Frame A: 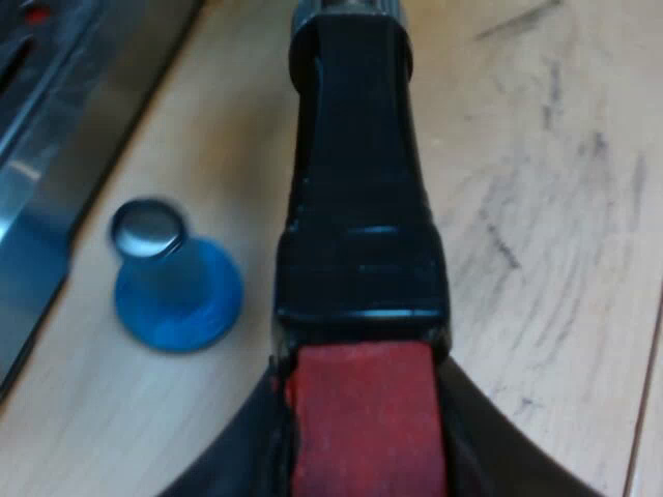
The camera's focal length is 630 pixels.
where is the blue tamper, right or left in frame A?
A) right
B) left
B
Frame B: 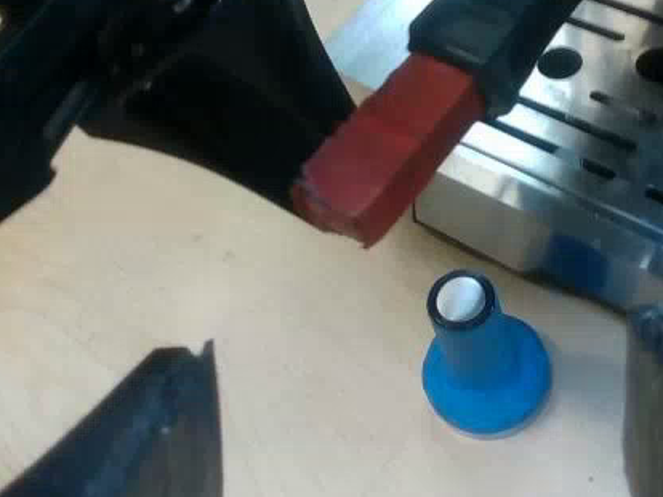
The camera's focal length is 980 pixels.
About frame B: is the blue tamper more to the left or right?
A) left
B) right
B
